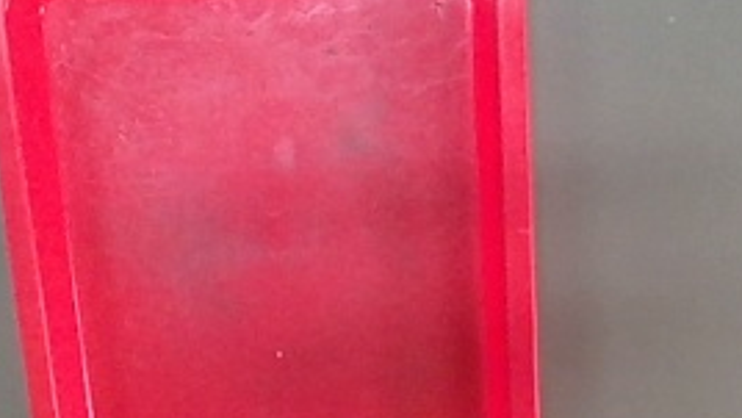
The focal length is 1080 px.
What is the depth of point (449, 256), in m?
0.573
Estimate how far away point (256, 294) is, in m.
0.575
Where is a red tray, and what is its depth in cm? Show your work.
Location: (261, 131)
Edges: (12, 262), (529, 230)
Span in the image = √((529 − 12)² + (262 − 230)²) = 518 px
True span ≈ 26.1 cm
Depth = focal length × true span / span in the image = 1080 × 26.1 / 518 = 54.4 cm
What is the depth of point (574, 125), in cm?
56.1
